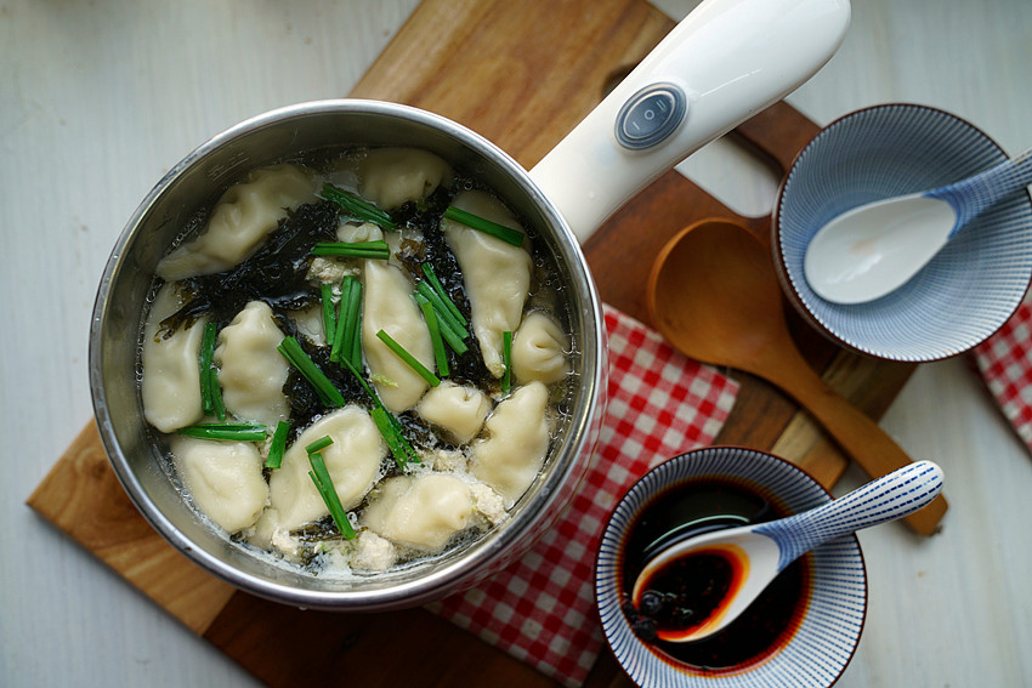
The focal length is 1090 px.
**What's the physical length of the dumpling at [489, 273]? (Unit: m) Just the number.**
0.071

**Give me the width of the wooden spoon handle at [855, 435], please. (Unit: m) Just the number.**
0.017

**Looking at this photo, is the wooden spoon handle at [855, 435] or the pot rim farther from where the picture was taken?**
wooden spoon handle

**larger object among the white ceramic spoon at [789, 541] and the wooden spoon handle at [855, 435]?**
white ceramic spoon

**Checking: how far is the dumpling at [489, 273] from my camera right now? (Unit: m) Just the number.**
0.422

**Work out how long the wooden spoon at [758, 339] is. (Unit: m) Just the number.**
0.170

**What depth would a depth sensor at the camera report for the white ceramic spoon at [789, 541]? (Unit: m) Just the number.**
0.444

